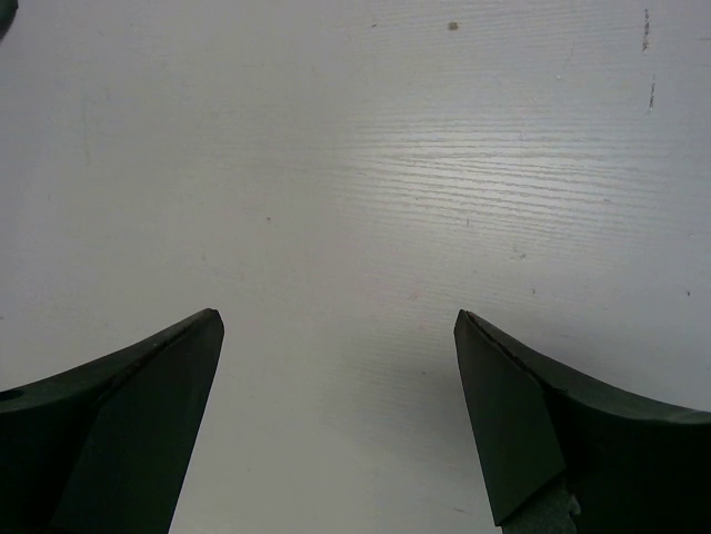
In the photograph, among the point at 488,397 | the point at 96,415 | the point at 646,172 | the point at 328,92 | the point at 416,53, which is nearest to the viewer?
the point at 96,415

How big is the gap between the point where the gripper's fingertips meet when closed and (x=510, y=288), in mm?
165

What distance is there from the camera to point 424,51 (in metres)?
0.290

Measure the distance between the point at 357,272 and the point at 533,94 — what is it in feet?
0.531

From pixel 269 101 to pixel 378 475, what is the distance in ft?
0.961

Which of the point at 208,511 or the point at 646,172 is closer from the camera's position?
the point at 646,172

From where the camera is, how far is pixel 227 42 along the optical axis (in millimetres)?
346

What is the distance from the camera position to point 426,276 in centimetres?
29.7

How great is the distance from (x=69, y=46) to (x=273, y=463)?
42.8 cm

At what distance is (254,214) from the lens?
13.55 inches

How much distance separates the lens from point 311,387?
333 millimetres

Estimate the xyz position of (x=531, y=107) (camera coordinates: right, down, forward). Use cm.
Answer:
(10.9, -10.3, 26.7)

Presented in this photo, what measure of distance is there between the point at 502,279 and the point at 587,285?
0.049 meters

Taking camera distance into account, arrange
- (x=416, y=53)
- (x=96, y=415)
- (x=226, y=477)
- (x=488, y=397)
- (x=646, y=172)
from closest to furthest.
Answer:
1. (x=96, y=415)
2. (x=488, y=397)
3. (x=646, y=172)
4. (x=416, y=53)
5. (x=226, y=477)

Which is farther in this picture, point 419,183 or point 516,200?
point 419,183

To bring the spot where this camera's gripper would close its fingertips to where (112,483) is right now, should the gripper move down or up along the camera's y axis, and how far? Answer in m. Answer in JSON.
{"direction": "down", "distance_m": 0.024}

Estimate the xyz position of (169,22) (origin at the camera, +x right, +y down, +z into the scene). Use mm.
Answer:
(-159, -213, 366)

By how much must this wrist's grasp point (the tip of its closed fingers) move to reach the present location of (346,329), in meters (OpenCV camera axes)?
(-0.001, 0.025, 0.171)

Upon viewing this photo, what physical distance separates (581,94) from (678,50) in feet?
0.166

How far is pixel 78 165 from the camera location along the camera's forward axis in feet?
1.358

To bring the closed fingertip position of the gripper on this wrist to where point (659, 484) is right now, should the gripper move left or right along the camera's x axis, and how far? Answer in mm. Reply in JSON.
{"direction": "right", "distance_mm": 45}

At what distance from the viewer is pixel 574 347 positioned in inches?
10.44

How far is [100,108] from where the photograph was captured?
0.400 meters

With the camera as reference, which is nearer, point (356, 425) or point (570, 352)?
point (570, 352)

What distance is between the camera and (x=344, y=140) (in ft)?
1.028

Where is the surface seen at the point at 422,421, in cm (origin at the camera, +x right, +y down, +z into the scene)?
(4.7, 10.3, 30.3)

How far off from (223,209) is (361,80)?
0.486 ft
